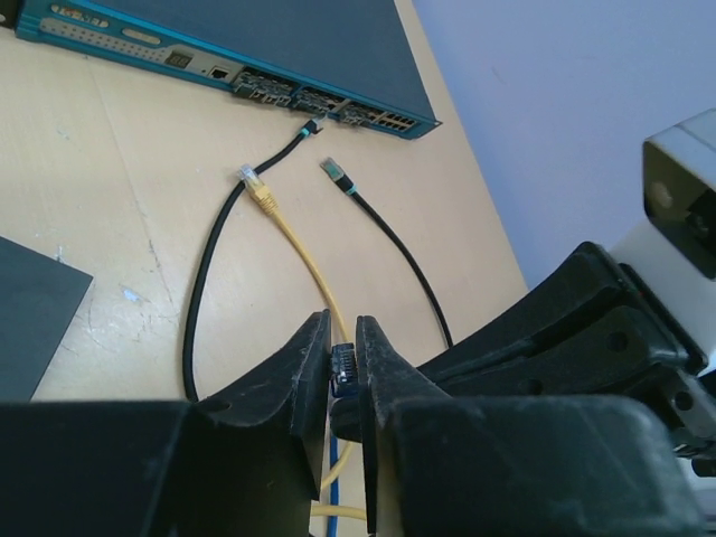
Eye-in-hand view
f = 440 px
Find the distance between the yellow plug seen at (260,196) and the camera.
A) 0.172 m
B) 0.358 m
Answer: B)
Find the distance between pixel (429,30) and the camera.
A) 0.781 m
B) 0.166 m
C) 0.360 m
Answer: A)
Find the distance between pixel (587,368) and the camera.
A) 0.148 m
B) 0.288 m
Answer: A)
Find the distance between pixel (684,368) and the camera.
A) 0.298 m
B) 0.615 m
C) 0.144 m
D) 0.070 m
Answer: C)
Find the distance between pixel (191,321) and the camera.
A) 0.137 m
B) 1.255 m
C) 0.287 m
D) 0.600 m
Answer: C)
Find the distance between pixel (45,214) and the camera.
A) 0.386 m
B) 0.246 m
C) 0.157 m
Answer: B)
